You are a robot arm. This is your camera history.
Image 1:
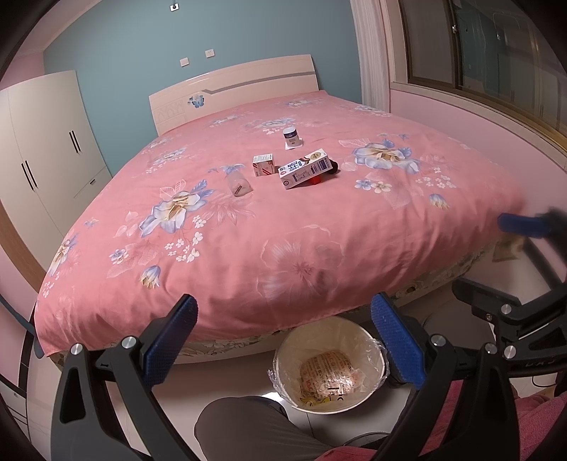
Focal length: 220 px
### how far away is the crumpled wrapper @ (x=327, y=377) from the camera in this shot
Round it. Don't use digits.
Sixty-one centimetres

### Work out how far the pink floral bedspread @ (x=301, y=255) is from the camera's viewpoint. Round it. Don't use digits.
Thirty-six centimetres

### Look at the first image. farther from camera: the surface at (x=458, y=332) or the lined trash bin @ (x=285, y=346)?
The lined trash bin @ (x=285, y=346)

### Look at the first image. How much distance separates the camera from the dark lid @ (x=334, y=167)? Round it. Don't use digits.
Fifty-one centimetres

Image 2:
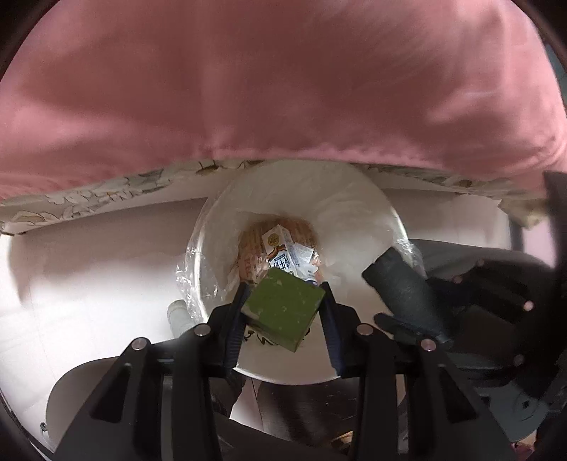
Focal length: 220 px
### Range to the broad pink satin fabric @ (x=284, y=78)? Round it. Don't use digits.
Five centimetres

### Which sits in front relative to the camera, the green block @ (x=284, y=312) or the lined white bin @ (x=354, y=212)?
The green block

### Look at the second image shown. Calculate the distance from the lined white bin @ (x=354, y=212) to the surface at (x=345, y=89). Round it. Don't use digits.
Twenty-four centimetres

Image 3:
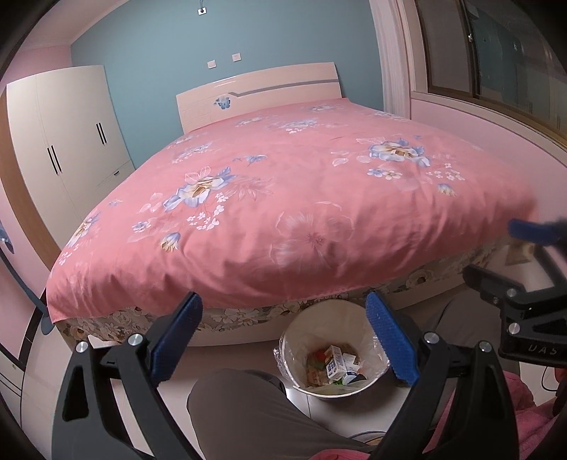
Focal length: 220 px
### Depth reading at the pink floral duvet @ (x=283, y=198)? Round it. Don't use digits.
Forty-four centimetres

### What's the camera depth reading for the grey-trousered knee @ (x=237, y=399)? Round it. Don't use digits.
Twenty-three centimetres

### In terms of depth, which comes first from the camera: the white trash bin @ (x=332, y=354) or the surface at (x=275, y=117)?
The white trash bin @ (x=332, y=354)

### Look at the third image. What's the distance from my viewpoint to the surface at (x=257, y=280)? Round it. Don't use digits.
Thirty-eight centimetres

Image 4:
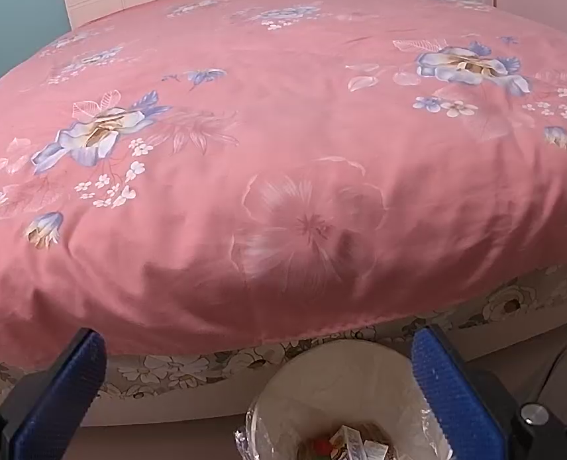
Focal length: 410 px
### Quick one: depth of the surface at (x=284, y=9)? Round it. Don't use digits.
One hundred fifteen centimetres

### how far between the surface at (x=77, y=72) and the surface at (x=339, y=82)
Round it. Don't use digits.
Seventy-nine centimetres

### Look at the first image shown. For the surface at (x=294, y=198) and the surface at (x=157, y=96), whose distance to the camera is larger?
The surface at (x=157, y=96)

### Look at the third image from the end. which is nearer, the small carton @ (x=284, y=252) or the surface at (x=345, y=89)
The surface at (x=345, y=89)

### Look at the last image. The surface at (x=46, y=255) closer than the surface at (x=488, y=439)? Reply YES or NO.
NO

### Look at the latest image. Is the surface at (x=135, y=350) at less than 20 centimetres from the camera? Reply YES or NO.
NO

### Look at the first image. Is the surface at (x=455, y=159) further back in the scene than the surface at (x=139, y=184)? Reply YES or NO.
NO

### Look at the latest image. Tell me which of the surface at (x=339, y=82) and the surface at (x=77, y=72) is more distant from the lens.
The surface at (x=77, y=72)

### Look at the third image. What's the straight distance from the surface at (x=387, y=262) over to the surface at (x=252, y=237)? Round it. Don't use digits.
Twenty-six centimetres

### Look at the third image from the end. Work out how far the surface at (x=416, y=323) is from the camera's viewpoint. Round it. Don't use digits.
Eleven centimetres

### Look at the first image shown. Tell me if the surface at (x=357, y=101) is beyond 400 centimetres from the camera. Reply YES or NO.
NO

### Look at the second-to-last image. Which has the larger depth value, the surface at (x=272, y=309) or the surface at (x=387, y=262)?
The surface at (x=272, y=309)

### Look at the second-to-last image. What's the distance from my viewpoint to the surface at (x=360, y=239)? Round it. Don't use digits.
Thirty-eight centimetres

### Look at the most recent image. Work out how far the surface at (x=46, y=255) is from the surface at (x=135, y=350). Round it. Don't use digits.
Fourteen centimetres

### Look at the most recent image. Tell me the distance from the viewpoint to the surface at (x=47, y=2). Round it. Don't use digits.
One hundred ninety centimetres

